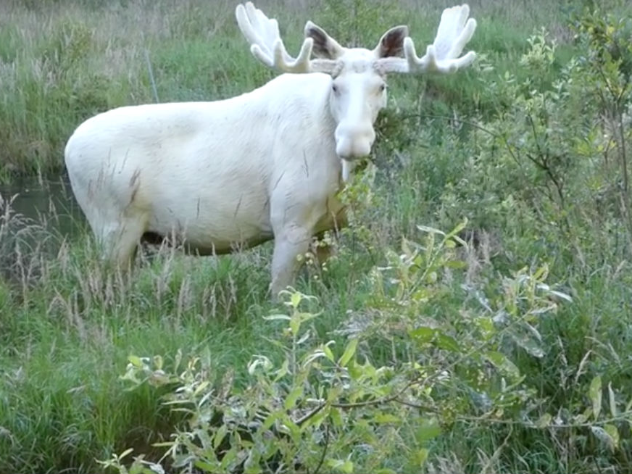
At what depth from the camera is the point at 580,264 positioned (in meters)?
11.3

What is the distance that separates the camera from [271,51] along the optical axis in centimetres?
1347

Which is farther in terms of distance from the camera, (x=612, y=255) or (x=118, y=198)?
(x=118, y=198)

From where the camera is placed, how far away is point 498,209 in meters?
12.0

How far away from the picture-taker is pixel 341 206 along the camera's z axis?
13253 mm

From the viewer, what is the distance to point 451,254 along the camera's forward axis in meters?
7.11

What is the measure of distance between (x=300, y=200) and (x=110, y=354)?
199 cm

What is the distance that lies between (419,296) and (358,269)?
5996mm

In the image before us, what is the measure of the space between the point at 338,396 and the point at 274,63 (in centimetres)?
681

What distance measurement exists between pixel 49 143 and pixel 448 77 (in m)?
4.91

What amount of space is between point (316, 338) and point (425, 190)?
670cm

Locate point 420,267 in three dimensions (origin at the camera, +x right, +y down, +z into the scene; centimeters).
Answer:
(27, 8, 709)

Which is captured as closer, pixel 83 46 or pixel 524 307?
pixel 524 307

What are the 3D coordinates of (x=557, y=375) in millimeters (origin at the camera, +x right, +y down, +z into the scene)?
(917, 527, 10226)

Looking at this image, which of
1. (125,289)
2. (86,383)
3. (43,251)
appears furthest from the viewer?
(43,251)

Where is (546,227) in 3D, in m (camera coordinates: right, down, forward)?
(1.01, -0.04, 11.74)

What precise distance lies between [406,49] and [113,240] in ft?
7.56

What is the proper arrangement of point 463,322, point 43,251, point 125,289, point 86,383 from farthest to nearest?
point 43,251
point 125,289
point 86,383
point 463,322

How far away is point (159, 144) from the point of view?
1412 cm

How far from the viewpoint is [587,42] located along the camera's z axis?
11.4 m

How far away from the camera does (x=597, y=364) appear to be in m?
9.94

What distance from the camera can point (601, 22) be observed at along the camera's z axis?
36.3 feet

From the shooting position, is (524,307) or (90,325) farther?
(90,325)
